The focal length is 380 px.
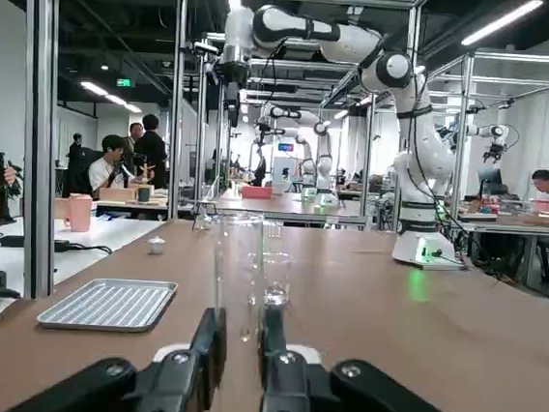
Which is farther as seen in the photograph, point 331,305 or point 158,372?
point 331,305

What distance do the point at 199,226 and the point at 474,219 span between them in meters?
2.14

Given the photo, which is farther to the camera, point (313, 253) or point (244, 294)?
point (313, 253)

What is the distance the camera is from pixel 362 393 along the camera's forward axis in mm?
93

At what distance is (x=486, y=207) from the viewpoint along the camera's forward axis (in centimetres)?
304.7

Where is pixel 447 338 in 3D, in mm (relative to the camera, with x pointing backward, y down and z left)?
(-681, 240, -311)

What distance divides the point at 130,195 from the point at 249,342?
2.71 metres

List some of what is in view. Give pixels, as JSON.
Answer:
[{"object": "clear upright test tube", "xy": [240, 259]}]

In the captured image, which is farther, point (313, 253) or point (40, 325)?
point (313, 253)

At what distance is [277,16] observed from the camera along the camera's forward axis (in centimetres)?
108.0

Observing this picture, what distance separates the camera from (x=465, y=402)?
0.49 m

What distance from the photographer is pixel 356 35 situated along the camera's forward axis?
112.8 cm

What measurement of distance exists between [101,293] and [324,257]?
730 millimetres

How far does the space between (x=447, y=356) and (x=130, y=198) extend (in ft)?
7.97

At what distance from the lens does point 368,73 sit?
114.5cm

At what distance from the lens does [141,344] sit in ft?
1.90

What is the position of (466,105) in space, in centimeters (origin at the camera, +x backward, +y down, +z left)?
(-282.3, -74.8, -143.1)

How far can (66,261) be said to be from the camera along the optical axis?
1.04 metres
